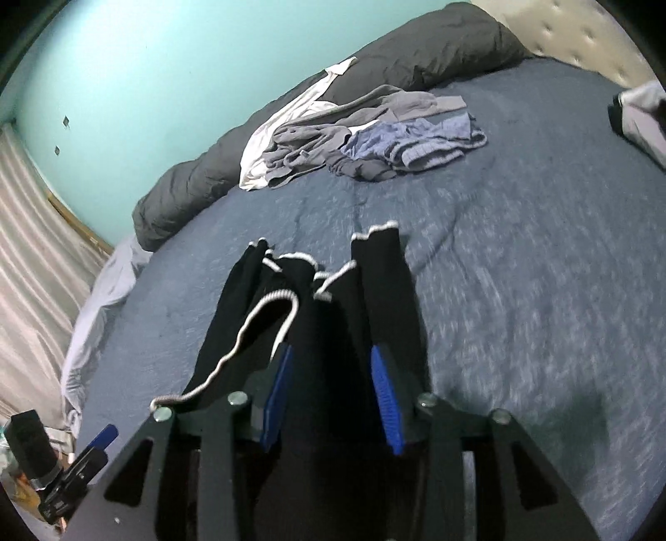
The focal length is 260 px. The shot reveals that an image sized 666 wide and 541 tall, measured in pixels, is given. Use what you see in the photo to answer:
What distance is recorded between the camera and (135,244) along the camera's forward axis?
1.069 metres

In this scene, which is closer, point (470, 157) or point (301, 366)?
point (301, 366)

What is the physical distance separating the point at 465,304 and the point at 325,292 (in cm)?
13.1

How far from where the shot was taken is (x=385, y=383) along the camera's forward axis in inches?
3.60

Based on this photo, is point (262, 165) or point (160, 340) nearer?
point (160, 340)

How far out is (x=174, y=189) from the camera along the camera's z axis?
891 millimetres

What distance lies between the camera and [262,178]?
0.702 metres

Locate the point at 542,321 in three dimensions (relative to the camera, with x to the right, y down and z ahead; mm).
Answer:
(172, 29, 155)

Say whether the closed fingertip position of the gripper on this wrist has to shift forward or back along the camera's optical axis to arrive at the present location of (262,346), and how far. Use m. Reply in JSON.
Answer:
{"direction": "forward", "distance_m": 0.073}

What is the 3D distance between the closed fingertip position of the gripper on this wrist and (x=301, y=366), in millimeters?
42

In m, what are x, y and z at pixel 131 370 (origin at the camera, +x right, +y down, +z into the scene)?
(-0.499, 0.212, 0.463)

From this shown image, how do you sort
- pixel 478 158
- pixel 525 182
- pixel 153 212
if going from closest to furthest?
pixel 525 182
pixel 478 158
pixel 153 212

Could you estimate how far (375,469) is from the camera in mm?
113

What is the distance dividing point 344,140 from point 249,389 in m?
0.584

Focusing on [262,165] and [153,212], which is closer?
[262,165]

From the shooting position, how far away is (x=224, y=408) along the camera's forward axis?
0.232 ft

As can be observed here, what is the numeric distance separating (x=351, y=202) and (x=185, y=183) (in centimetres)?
85.2

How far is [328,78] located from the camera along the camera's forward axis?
653 millimetres

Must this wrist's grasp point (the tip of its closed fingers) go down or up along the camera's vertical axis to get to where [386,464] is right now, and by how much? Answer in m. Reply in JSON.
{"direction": "down", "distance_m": 0.062}

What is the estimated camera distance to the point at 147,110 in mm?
819

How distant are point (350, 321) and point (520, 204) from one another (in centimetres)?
23.5

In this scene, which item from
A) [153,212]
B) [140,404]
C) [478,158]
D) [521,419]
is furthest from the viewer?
[153,212]

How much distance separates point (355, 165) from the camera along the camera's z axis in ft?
1.457

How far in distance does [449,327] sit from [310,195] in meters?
0.391

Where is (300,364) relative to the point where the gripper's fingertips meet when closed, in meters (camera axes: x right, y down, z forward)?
(-0.022, 0.016, 0.034)

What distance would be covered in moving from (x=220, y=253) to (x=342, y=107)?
52.2 centimetres

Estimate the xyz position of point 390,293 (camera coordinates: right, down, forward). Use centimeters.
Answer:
(5.3, 0.7, 22.8)
